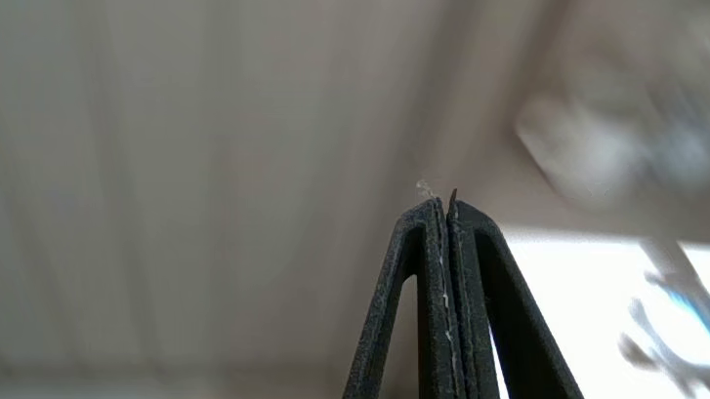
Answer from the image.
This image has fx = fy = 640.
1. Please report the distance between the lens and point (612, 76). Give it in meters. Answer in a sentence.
The distance from the camera to point (612, 76) is 0.653m.
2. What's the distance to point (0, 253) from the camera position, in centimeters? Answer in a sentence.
From the lens, point (0, 253) is about 86.6cm away.
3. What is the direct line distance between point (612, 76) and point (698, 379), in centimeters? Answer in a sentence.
The estimated distance from point (698, 379) to point (612, 76) is 30.9cm.
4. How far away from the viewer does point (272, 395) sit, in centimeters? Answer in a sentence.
Point (272, 395) has a depth from the camera of 119.0cm.
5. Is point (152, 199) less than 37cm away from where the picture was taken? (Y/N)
N
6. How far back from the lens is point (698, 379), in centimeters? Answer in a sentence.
The estimated depth of point (698, 379) from the camera is 52.3cm.
